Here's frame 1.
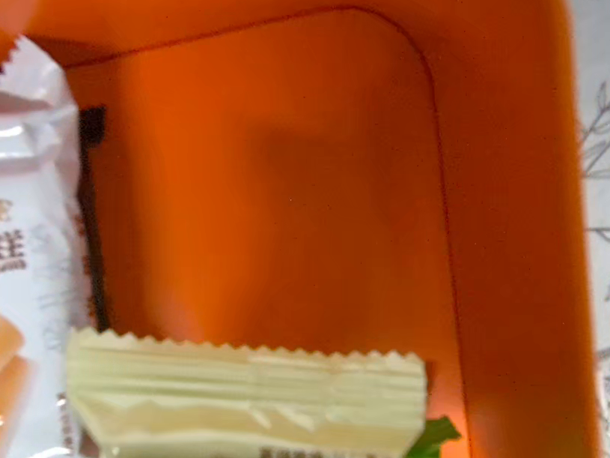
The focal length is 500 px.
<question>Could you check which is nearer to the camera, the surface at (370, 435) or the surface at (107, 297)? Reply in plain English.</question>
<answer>Of the surface at (370, 435) and the surface at (107, 297), the shallower in depth is the surface at (370, 435).</answer>
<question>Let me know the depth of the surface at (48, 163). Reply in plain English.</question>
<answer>From the viewpoint of this photo, the surface at (48, 163) is 9 centimeters away.</answer>
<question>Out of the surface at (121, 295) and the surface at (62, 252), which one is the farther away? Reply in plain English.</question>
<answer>Between the surface at (62, 252) and the surface at (121, 295), the one that lies farther from the camera is the surface at (121, 295).</answer>
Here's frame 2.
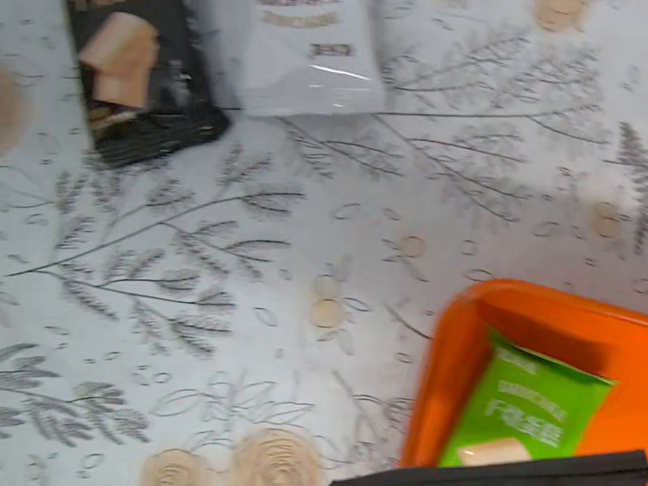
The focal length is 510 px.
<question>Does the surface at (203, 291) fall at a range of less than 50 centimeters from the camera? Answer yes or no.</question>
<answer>yes</answer>
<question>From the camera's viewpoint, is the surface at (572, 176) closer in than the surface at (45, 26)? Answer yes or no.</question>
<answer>yes</answer>
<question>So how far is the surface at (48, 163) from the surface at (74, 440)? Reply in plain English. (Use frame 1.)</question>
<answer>The distance separating the surface at (48, 163) and the surface at (74, 440) is roughly 5 centimeters.</answer>
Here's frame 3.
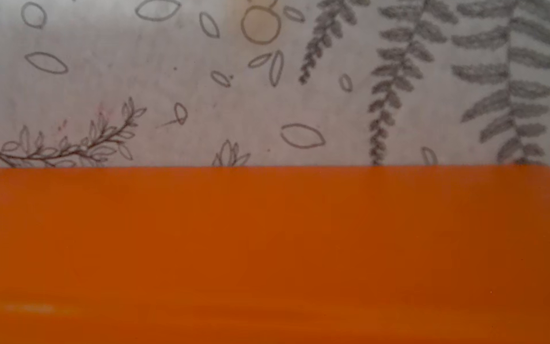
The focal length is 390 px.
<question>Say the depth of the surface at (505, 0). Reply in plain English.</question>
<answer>The range from the camera to the surface at (505, 0) is 9 centimeters.</answer>
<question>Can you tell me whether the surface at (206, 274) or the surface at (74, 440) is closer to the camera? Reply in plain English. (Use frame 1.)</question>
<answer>When the surface at (206, 274) and the surface at (74, 440) are compared by distance to the camera, the closer is the surface at (74, 440).</answer>
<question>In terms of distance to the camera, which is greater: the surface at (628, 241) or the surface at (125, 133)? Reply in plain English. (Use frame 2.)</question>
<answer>Depth comparison of the surface at (628, 241) and the surface at (125, 133): the farther is the surface at (125, 133).</answer>
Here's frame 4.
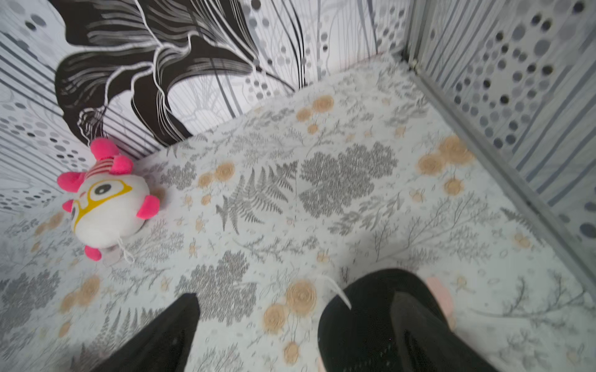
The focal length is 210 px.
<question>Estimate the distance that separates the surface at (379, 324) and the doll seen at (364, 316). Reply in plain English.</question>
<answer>The estimated distance from the doll seen at (364, 316) to the surface at (379, 324) is 1 centimeter.</answer>
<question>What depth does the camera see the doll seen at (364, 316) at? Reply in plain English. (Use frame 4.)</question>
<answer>The camera is separated from the doll seen at (364, 316) by 16 centimeters.</answer>
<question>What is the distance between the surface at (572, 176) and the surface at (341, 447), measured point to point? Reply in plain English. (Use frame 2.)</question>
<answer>A straight line from the surface at (572, 176) to the surface at (341, 447) would be 14 centimeters long.</answer>
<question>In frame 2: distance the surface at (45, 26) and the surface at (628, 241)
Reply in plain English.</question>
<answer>The distance of the surface at (45, 26) from the surface at (628, 241) is about 24 centimeters.</answer>
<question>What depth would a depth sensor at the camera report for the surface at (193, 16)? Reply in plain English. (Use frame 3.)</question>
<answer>From where the picture was taken, the surface at (193, 16) is about 9 centimeters away.</answer>
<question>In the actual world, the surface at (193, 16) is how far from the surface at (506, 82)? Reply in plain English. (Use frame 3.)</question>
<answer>A string stretched from the surface at (193, 16) to the surface at (506, 82) would measure 7 centimeters.</answer>
